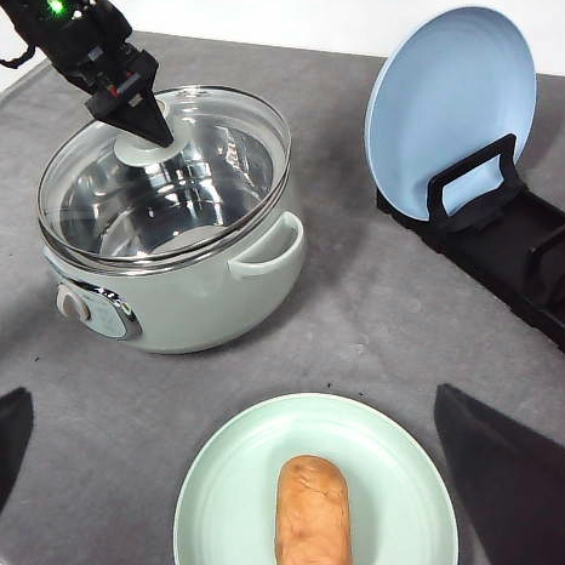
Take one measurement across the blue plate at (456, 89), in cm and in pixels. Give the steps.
True size ≈ 19.5 cm
Edges: (367, 161), (529, 51)
Size in the image = √((529 - 367)² + (161 - 51)²) = 196 px
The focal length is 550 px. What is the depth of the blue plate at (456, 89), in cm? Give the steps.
Distance from the camera = focal length × true size / size in the image = 550 × 19.5 / 196 = 54.7 cm
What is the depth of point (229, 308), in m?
0.475
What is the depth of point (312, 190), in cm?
65.5
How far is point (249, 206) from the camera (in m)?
0.585
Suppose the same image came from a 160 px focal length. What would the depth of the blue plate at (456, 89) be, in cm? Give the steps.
Distance from the camera = focal length × true size / size in the image = 160 × 19.5 / 196 = 15.9 cm
